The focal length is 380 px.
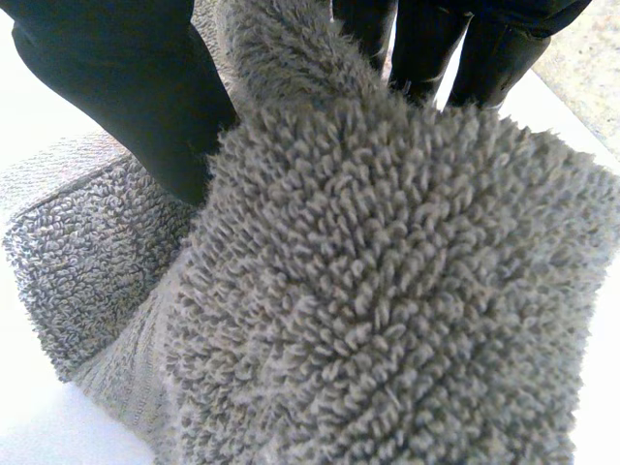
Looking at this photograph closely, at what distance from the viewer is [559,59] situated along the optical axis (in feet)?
1.811

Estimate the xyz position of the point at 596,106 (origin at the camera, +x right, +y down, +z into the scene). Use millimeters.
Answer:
(409, -174, 534)

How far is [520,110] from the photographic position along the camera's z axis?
0.458 metres

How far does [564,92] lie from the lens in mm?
557

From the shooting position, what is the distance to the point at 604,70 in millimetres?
518

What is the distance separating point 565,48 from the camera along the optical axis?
54.4 cm

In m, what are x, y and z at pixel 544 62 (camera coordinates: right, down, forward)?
(0.357, -0.250, 0.566)

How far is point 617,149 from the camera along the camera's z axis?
0.528m

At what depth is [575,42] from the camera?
1.751 ft

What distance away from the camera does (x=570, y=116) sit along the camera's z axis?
0.540 metres

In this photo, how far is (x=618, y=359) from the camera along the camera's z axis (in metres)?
0.262
